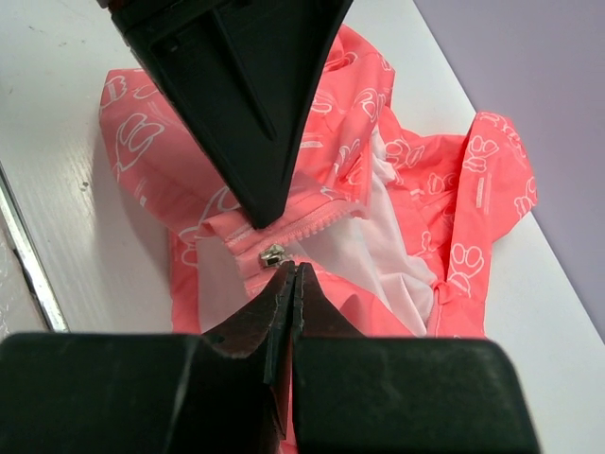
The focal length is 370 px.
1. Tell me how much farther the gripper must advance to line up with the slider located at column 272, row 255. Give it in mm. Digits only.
14
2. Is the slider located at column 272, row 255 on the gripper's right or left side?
left
